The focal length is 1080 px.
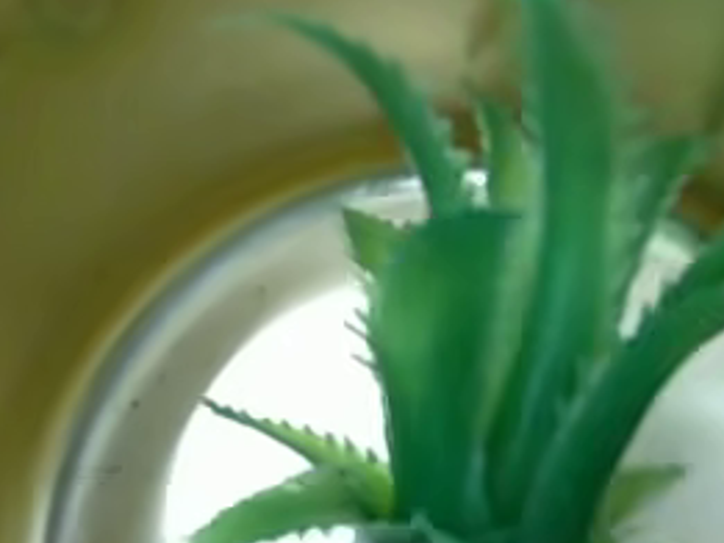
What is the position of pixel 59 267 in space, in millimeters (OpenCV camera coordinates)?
(-36, 0, 137)

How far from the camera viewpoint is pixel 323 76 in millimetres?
127

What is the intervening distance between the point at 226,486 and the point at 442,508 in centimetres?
5.7

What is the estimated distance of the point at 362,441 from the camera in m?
0.146

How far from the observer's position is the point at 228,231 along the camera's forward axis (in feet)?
0.475

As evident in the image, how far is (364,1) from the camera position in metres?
0.113

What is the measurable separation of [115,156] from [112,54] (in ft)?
0.050

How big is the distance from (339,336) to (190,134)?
35mm

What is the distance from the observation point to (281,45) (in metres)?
0.122

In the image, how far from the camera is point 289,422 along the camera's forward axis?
0.148 meters

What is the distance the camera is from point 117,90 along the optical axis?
122 mm

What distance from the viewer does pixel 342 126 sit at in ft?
0.446

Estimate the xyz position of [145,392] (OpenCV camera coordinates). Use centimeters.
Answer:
(-2.8, 1.7, 14.9)

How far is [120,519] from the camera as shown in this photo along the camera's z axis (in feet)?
0.487

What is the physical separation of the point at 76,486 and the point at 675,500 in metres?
0.080

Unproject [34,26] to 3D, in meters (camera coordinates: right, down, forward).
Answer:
(-0.030, -0.023, 0.111)
